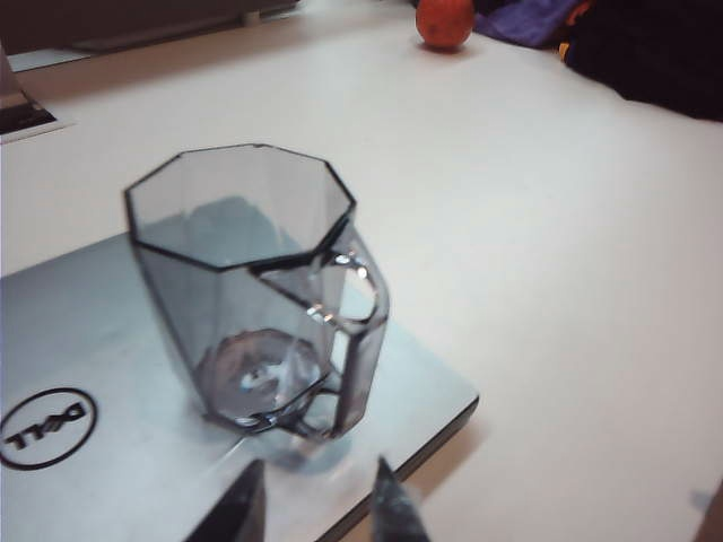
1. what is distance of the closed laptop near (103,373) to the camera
245 mm
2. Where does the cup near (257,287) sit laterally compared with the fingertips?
Left: 27 mm
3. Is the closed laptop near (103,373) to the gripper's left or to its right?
Left
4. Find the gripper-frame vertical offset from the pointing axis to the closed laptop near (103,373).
Down: 81 mm
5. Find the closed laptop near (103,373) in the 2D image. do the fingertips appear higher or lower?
Lower
